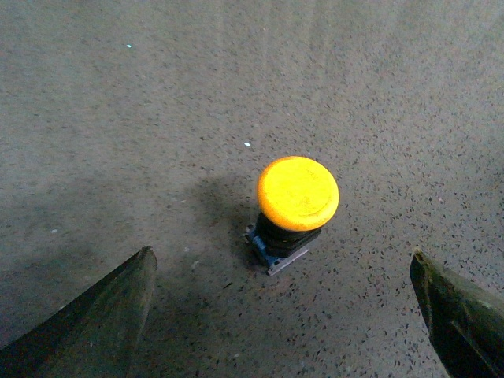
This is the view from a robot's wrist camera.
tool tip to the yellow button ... 40 millimetres
